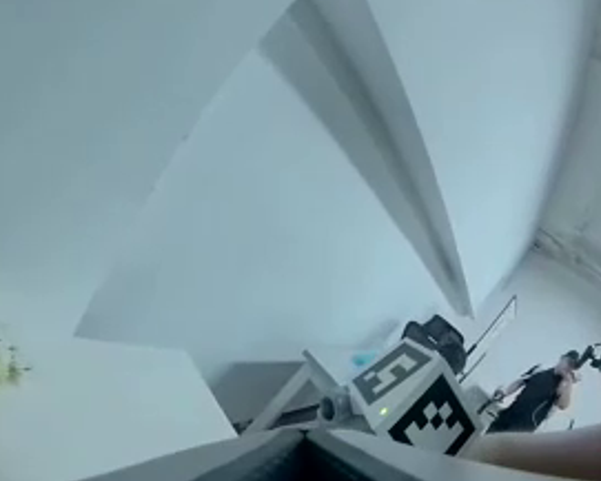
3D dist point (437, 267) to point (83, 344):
1.980 m
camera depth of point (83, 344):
0.456 m
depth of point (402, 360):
0.219 m
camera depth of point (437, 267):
2.024 m
